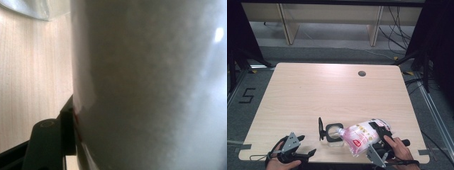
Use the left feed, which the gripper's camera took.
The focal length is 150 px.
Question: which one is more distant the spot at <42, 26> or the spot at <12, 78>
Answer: spot at <42, 26>

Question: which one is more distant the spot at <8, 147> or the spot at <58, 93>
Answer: spot at <58, 93>

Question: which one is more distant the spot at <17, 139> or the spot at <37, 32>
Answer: spot at <37, 32>

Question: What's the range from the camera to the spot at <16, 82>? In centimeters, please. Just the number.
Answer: 15.8

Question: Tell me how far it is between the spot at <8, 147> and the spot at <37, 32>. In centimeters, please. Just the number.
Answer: 12.7

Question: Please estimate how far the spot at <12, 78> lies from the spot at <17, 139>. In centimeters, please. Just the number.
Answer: 6.1

